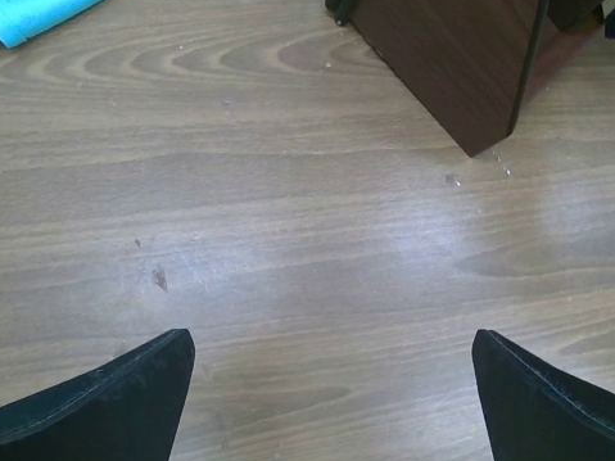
To be in line with the teal cloth @ (x=8, y=3), the fingertips should slide 18 cm left.
For the fingertips to be even with the teal cloth @ (x=8, y=3), the arm must advance 20 cm.
